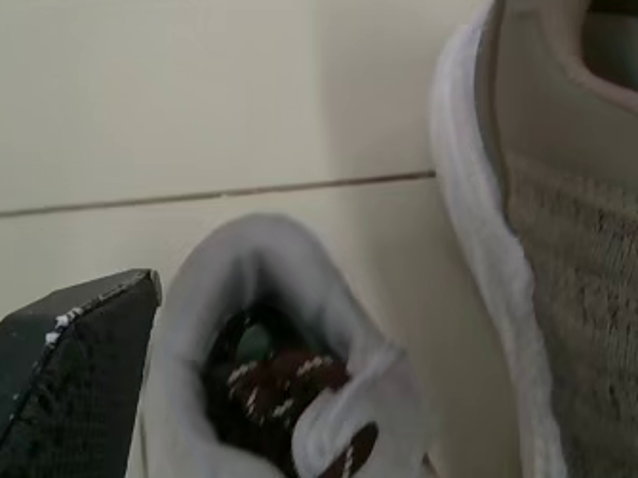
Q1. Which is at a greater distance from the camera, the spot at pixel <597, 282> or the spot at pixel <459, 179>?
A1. The more distant is the spot at pixel <459, 179>.

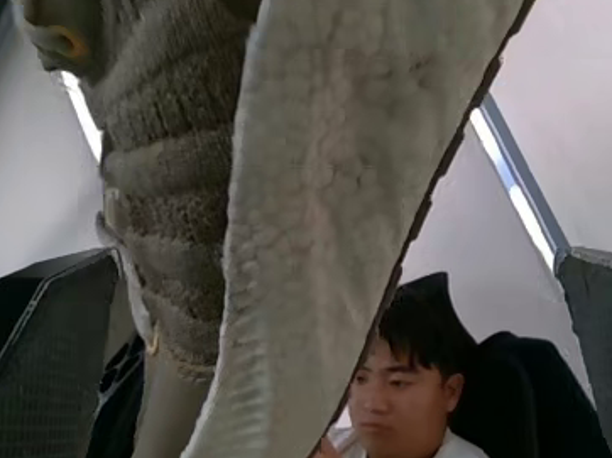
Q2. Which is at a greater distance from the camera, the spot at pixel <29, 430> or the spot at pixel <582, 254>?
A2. The more distant is the spot at pixel <582, 254>.

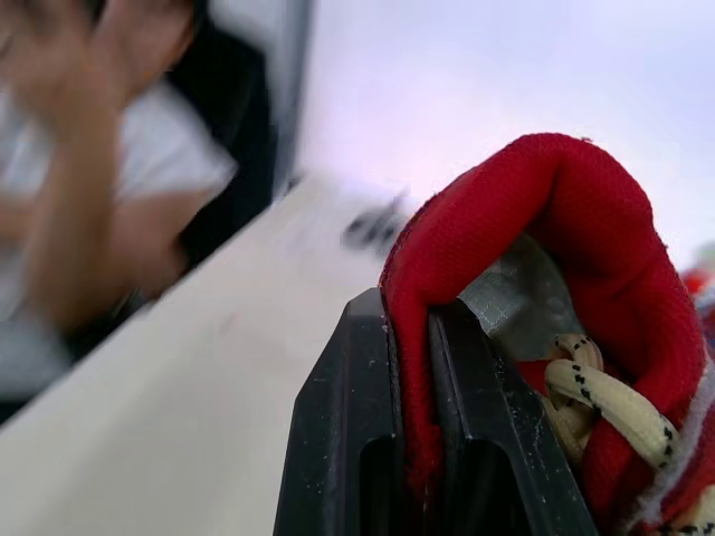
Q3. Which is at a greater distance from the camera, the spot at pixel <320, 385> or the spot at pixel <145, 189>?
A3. The more distant is the spot at pixel <145, 189>.

